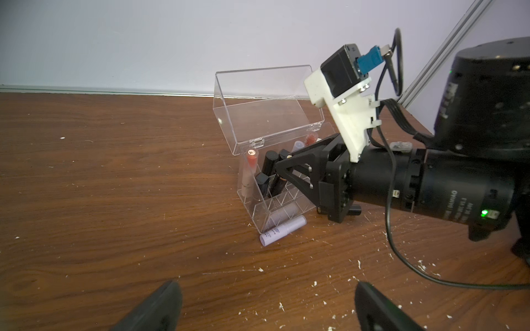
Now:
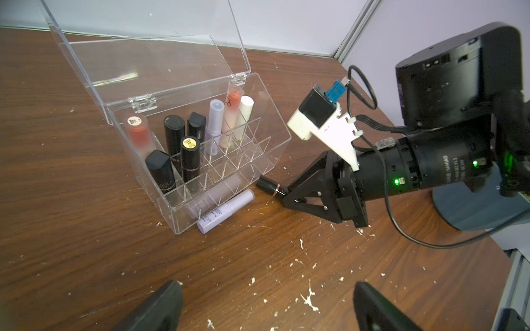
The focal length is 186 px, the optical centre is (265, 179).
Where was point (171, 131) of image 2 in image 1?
[269, 161]
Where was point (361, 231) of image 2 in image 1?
[423, 267]
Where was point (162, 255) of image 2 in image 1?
[251, 247]
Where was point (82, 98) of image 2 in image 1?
[207, 136]
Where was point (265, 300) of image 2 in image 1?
[325, 302]
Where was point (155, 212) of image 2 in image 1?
[247, 216]
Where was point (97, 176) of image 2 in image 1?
[214, 187]
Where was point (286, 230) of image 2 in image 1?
[345, 249]
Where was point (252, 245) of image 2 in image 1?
[315, 255]
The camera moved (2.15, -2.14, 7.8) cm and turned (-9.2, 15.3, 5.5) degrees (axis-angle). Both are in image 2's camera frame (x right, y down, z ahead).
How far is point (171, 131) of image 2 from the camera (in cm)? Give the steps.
Same point in image 1: (269, 161)
Lens distortion: small
With the camera's turn undone = (269, 161) rotated by (9.2, -15.3, -5.5) degrees = (214, 131)
Shift in x = 214 - 171 = 43 px
Pixels from centre = 214 - 265 = -51 px
Depth = (focal length × move right - pixels from centre × move ahead) / shift = (186 × 2.15 - (-51) × 7.8) / 43 = (399.9 - (-397.8)) / 43 = 797.7 / 43 = 18.6 cm
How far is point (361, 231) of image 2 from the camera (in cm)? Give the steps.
Same point in image 1: (423, 267)
Lens distortion: small, but non-square pixels can throw off triangulation
Depth by eye ≈ 32.0 cm
